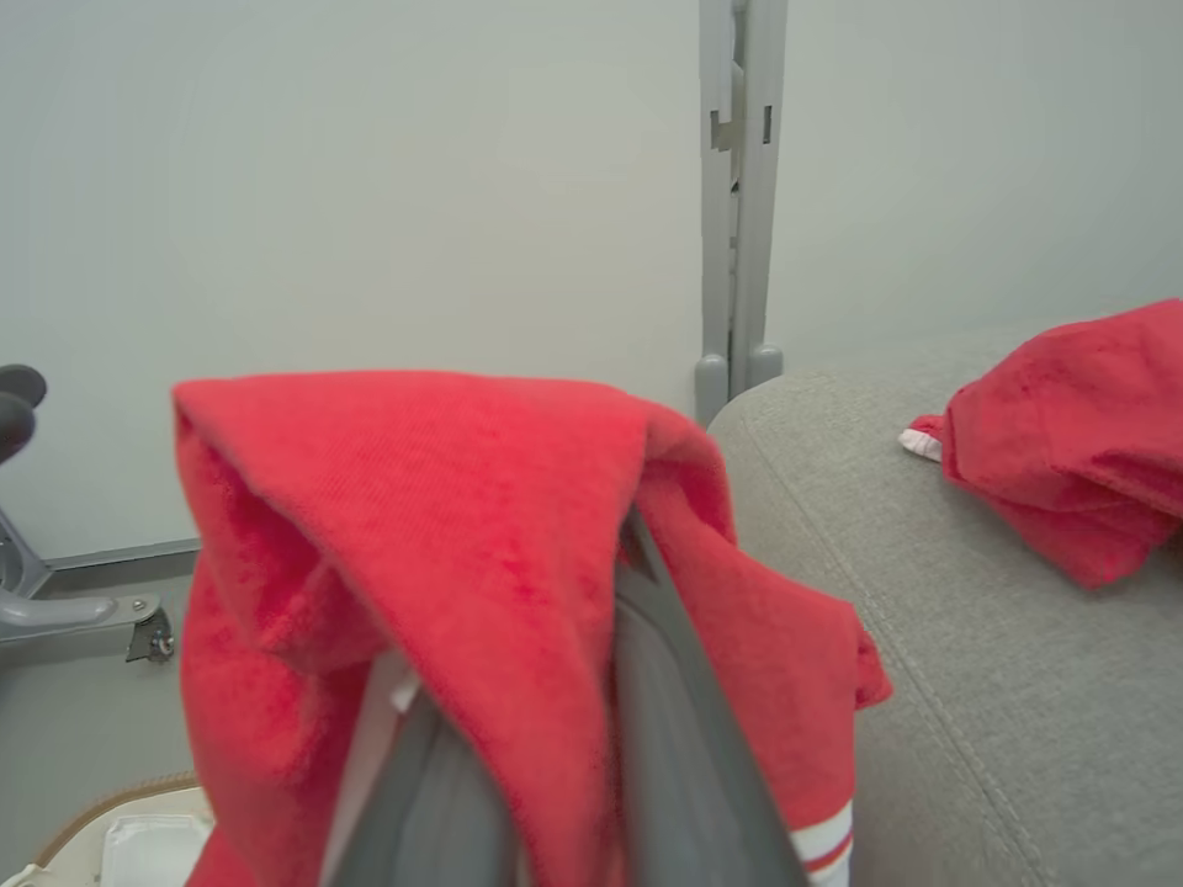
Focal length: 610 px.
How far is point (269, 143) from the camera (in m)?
0.59
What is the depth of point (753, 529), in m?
0.38
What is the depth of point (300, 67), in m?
0.56
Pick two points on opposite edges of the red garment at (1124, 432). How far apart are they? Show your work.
Real span ≈ 10.6 cm
Opposite edges: (1124, 313), (1124, 574)
Apparent span = 574 - 313 = 261 px
